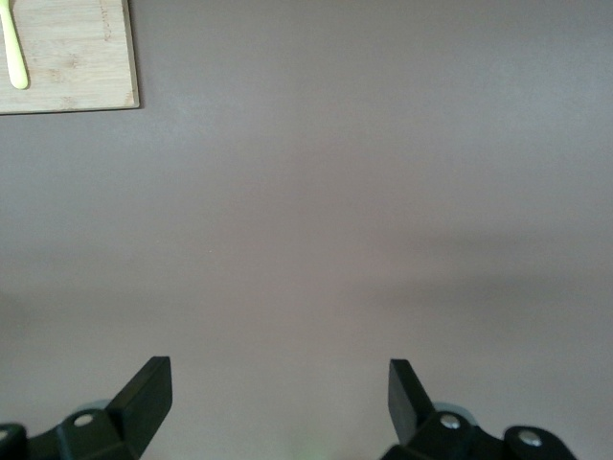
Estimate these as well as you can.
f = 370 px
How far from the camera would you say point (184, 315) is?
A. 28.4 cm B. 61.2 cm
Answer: B
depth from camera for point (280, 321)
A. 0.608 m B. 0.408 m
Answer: A
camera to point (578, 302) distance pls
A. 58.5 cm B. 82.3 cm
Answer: A
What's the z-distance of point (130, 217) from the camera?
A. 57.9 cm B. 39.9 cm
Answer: A
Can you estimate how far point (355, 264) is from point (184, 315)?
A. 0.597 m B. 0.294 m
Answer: B
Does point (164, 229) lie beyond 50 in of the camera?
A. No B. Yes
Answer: A
